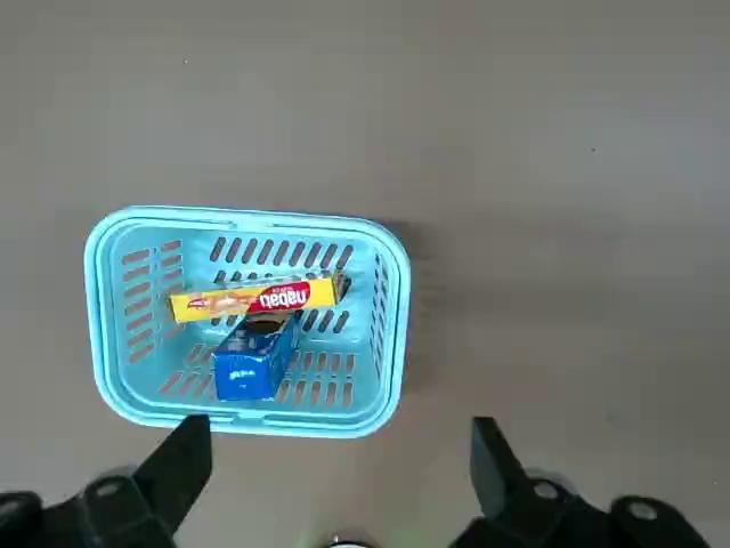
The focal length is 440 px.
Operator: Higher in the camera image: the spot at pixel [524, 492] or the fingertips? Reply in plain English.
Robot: The fingertips are higher in the camera image.
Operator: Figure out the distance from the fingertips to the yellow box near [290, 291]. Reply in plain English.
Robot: Looks like 37.7 centimeters.
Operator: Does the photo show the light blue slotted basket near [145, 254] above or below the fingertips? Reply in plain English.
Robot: The light blue slotted basket near [145, 254] appears above the fingertips in the photo.
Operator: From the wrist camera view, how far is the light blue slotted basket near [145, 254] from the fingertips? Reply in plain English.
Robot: The gap is 43.4 centimeters.
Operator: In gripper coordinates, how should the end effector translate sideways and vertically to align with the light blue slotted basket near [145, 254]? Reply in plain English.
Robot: You'd move 25.2 centimeters to the left and 3.6 centimeters up.
